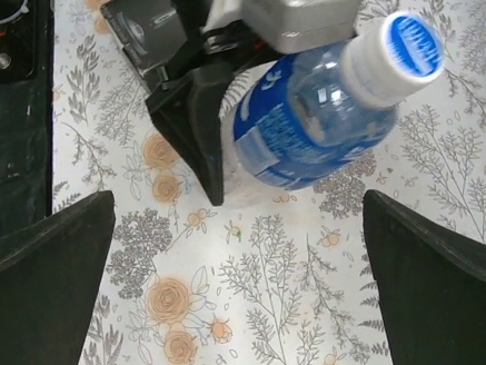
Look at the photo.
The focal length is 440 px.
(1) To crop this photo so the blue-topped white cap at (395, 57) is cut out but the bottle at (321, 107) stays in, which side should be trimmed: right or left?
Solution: right
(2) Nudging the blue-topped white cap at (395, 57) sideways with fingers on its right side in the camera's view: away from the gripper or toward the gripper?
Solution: toward the gripper
